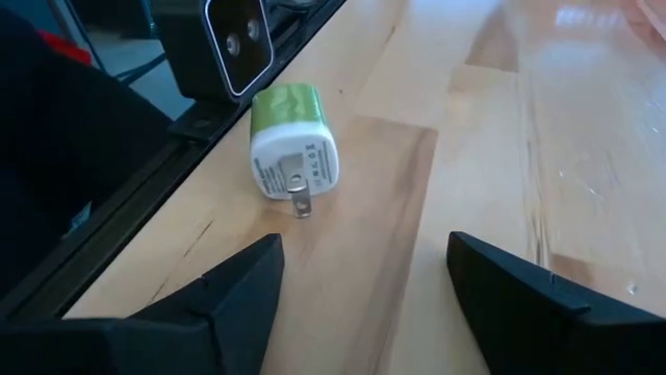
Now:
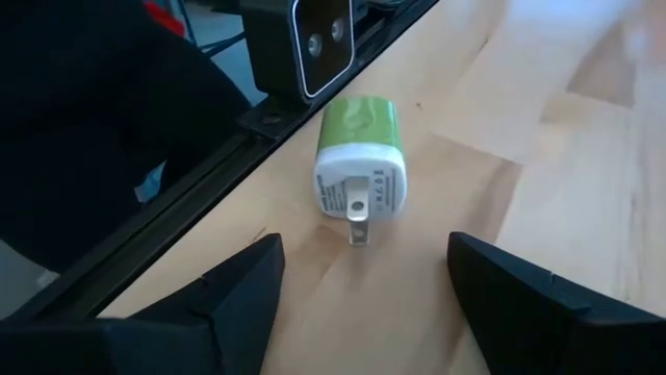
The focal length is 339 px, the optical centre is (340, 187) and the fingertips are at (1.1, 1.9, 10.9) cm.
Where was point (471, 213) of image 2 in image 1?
[399, 179]
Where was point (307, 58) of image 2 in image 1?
[227, 58]
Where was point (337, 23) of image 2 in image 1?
[252, 23]
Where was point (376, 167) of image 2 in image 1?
[307, 142]
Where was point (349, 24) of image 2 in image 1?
[263, 23]
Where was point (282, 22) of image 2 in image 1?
[197, 23]
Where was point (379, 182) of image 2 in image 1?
[312, 157]
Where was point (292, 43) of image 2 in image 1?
[210, 43]
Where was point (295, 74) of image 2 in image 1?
[218, 74]
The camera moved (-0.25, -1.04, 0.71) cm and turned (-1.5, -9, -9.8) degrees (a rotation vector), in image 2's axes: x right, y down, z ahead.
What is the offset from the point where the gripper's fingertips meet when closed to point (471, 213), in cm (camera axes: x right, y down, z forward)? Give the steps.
Match in image 1: (399, 179)
Lens distortion: small
Corrected for the turn = (399, 179) rotated by (1.5, 9, 9.8) degrees = (457, 185)
Disparity in y = 185 - 213 = -28 px
Pixels from centre = 185 - 187 = -2 px
Depth = (focal length * move down - pixels from centre * move ahead) / disparity = (339 * (-1.04) - (-2) * 0.71) / (-28) = (-352.56 - (-1.42)) / (-28) = -351.14 / (-28) = 12.5 cm
Right of the camera = (x - centre x) * depth / focal length = (471 - 340) * 12.5 / 339 = 4.8 cm
Down from the camera = (y - centre y) * depth / focal length = (213 - 187) * 12.5 / 339 = 1.0 cm
From the fingertips = (right, down, depth) - fingertips = (4.8, 1.0, 12.5) - (1.1, 1.9, 10.9) = (3.7, -0.9, 1.6) cm
If I closed now, would that point be between the fingertips? no
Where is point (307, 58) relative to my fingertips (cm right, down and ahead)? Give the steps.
Match in image 1: (227, 58)
Lens distortion: small
Corrected for the turn = (227, 58) rotated by (1.5, 9, 9.8) degrees = (306, 40)
Disparity in y = 40 - 58 = -18 px
Pixels from centre = 40 - 187 = -147 px
Depth = (focal length * move down - pixels from centre * move ahead) / disparity = (339 * (-1.04) - (-147) * 0.71) / (-18) = (-352.56 - (-104.37)) / (-18) = -248.19 / (-18) = 13.8 cm
Right of the camera = (x - centre x) * depth / focal length = (307 - 340) * 13.8 / 339 = -1.3 cm
Down from the camera = (y - centre y) * depth / focal length = (58 - 187) * 13.8 / 339 = -5.3 cm
From the fingertips = (right, down, depth) - fingertips = (-1.3, -5.3, 13.8) - (1.1, 1.9, 10.9) = (-2.4, -7.2, 2.9) cm
If I closed now, would that point be between the fingertips? no
